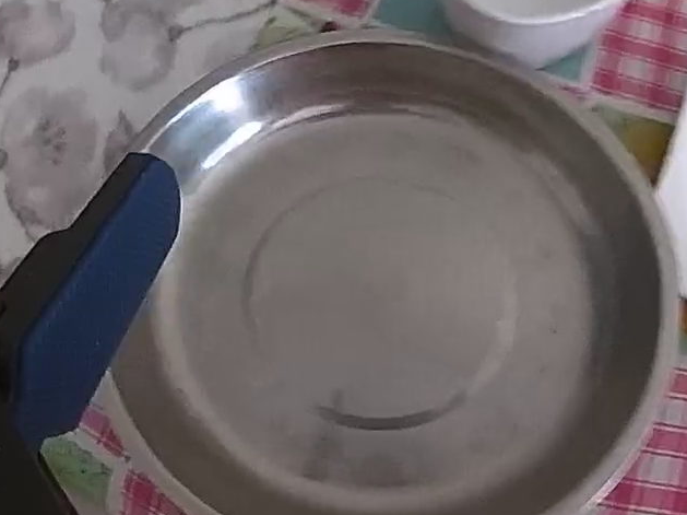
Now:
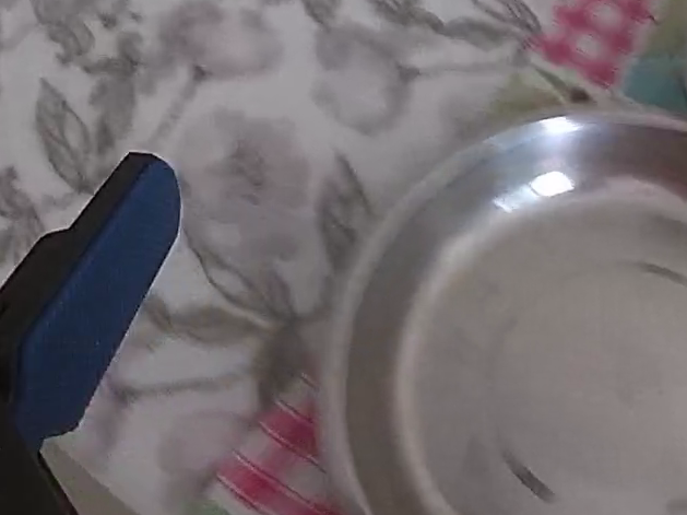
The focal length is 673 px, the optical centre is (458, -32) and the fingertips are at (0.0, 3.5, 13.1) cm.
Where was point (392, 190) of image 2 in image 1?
[145, 135]
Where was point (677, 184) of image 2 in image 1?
[408, 96]
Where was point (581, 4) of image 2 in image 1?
out of view
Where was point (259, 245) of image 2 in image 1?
[62, 199]
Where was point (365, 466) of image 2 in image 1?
[127, 385]
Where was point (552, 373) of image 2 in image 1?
[299, 286]
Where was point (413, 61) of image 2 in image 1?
[180, 20]
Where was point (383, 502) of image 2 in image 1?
[149, 410]
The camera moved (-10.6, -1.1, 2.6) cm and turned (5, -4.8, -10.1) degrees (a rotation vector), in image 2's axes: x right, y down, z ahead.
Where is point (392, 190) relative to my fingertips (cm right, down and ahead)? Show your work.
Match in image 1: (145, 135)
Lens distortion: too large to triangulate
Estimated depth ≈ 27.7 cm
Right of the camera ≈ -2.8 cm
Down from the camera ≈ 9.6 cm
From the fingertips = (right, down, depth) − fingertips = (-2.8, 9.6, 27.7) − (0.0, 3.5, 13.1) = (-2.8, 6.1, 14.6) cm
Between the fingers? no
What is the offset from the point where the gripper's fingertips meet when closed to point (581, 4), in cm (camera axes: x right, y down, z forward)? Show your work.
Match in image 1: out of view, so can't triangulate
Estimated depth ≈ 37.0 cm
Right of the camera = (x − centre x) × depth / focal length = (581 − 458) × 37.0 / 673 = 6.8 cm
Down from the camera = (y − centre y) × depth / focal length = (4 − (-32)) × 37.0 / 673 = 2.0 cm
From the fingertips = (right, down, depth) − fingertips = (6.8, 2.0, 37.0) − (0.0, 3.5, 13.1) = (6.8, -1.5, 23.9) cm
Between the fingers? no
